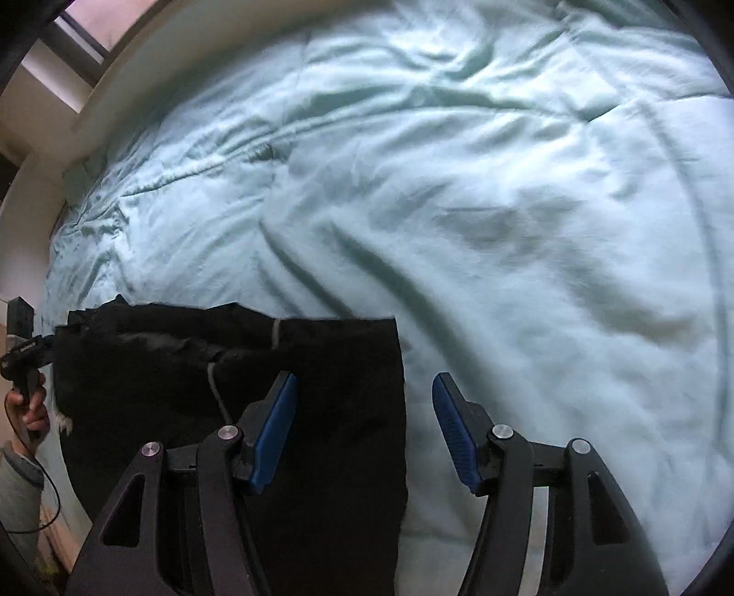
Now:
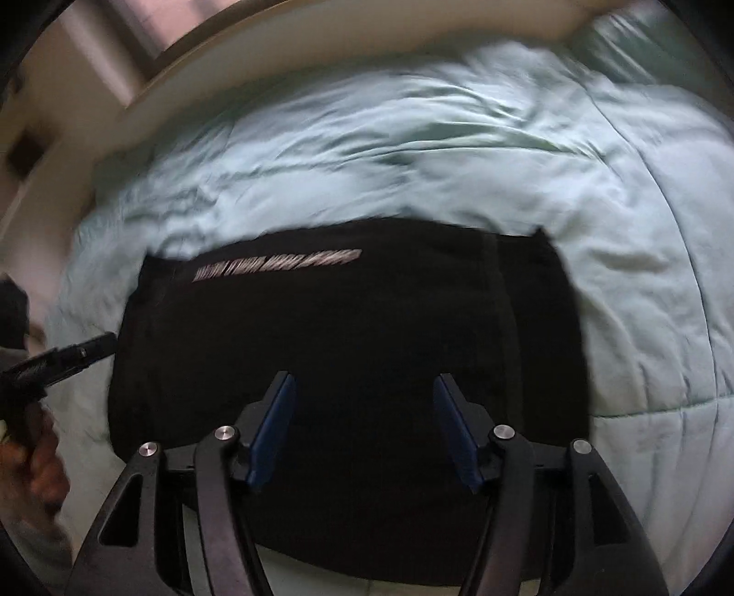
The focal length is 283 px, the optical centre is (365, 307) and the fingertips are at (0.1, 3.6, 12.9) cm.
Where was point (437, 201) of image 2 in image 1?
[291, 210]
